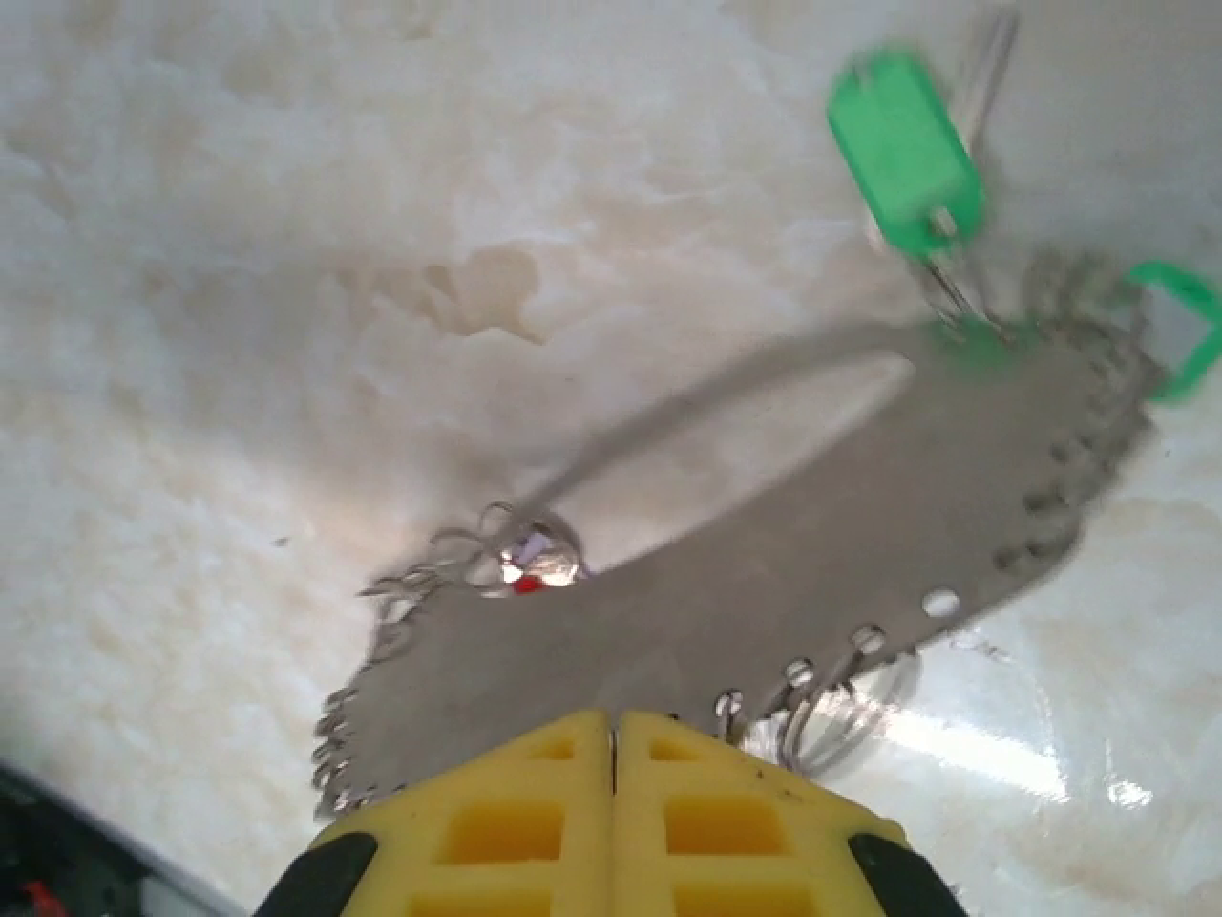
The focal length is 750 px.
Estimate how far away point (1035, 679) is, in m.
0.177
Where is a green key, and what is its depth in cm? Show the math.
Pixel: (898, 138)
Edge pixels: (859, 61), (950, 244)
Size in pixels = √((950 - 859)² + (244 - 61)²) = 204 px
Actual size ≈ 4.6 cm
Depth = focal length × actual size / size in pixels = 750 × 4.6 / 204 = 16.9 cm
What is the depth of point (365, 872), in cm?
5.8
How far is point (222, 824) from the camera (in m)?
0.321
